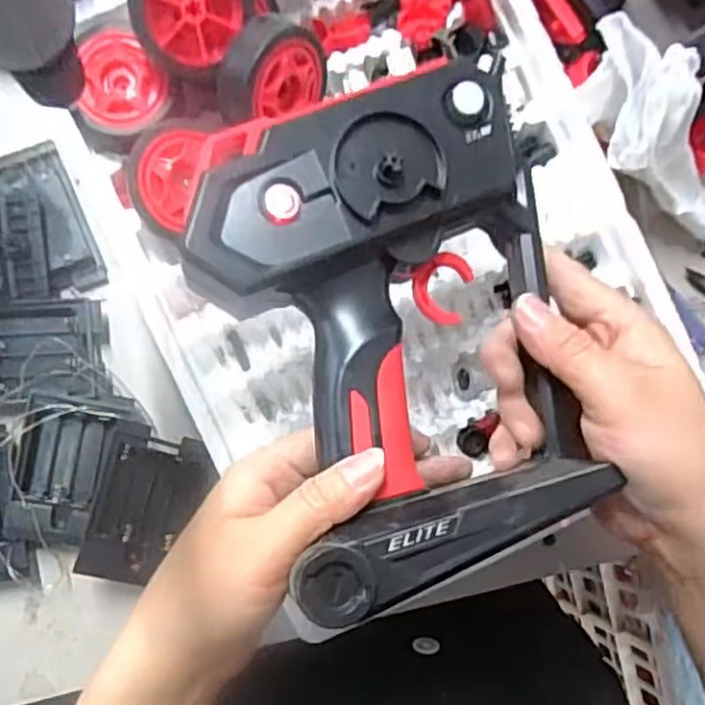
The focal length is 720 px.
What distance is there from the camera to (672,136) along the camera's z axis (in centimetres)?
38.7

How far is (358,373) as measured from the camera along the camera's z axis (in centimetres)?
28.2

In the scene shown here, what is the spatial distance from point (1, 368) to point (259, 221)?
0.202m

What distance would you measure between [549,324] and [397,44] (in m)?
0.205

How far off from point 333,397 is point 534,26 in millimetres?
251

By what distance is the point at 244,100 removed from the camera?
1.189 feet

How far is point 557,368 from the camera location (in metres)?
0.287

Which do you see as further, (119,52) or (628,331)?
(119,52)

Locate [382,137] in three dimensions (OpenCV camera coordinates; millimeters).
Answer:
(11, -77, 288)

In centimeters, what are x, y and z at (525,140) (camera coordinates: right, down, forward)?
(9.7, -11.4, 43.1)

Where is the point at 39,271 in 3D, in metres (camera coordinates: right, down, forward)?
(-0.166, -0.039, 0.395)

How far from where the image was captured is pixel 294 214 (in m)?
0.282

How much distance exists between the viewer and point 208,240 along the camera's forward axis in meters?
0.274

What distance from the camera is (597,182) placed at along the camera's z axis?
405mm

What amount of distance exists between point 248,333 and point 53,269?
10.8cm

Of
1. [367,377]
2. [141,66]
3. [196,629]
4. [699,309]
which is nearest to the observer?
[196,629]

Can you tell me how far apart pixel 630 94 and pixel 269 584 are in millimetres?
293

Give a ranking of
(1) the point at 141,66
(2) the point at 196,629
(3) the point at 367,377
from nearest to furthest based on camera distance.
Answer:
(2) the point at 196,629, (3) the point at 367,377, (1) the point at 141,66

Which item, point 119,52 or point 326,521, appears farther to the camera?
point 119,52

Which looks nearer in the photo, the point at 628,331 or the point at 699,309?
the point at 628,331

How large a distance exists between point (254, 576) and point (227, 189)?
0.141 metres

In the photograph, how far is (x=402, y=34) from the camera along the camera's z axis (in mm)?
416

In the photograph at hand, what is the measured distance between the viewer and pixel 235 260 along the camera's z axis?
0.275m
